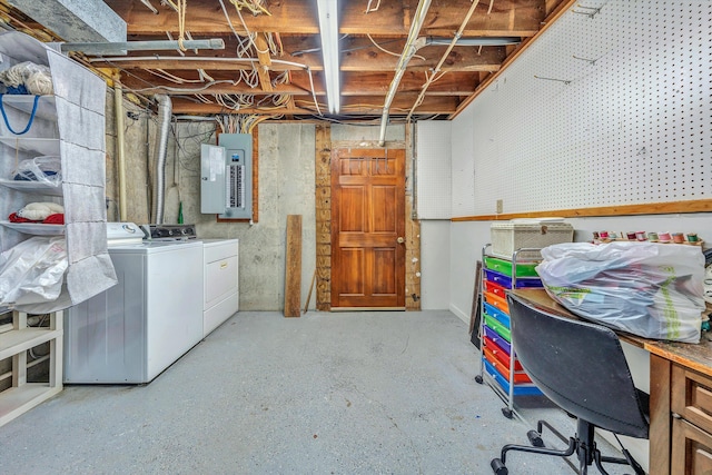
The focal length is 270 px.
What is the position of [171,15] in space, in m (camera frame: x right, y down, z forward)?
(-1.38, -1.66, 2.00)

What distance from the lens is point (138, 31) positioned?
2.05 meters

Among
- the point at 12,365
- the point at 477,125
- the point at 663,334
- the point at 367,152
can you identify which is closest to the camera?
the point at 663,334

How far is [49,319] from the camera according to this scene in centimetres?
199

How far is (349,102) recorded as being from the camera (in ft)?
11.2

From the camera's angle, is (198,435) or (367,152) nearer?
(198,435)

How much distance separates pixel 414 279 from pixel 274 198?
227cm

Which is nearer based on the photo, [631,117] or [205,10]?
[631,117]

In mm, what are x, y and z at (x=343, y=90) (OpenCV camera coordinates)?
(-144, -1657, 3016)

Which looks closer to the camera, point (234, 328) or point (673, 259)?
point (673, 259)

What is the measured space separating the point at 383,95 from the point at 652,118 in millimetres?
2409

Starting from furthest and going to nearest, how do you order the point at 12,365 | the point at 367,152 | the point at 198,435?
1. the point at 367,152
2. the point at 12,365
3. the point at 198,435

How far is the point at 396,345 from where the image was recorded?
2654 millimetres

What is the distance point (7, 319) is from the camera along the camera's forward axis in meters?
1.89

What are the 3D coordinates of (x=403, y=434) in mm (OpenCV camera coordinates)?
(271, 1130, 1534)

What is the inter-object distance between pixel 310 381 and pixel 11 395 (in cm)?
195

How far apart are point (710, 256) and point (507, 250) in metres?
0.86

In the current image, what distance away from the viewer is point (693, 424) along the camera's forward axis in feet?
2.38

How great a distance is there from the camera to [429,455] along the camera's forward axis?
55.1 inches

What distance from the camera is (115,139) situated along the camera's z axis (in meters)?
2.83

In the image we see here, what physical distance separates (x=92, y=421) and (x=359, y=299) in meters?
2.71

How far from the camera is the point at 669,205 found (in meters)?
1.21

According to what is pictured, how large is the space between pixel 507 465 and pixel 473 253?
6.98 feet
